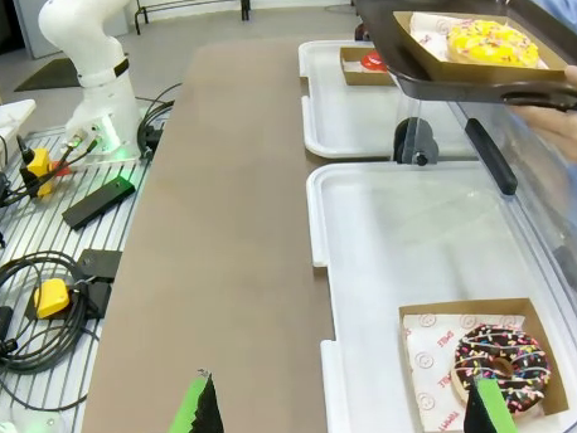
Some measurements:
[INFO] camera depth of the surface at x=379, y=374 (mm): 404
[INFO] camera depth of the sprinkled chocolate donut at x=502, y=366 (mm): 362
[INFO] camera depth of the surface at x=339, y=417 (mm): 358
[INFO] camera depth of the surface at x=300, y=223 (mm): 575
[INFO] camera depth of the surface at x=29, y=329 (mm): 642
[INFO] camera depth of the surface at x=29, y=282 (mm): 721
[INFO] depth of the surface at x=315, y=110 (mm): 763
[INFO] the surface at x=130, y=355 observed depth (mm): 446
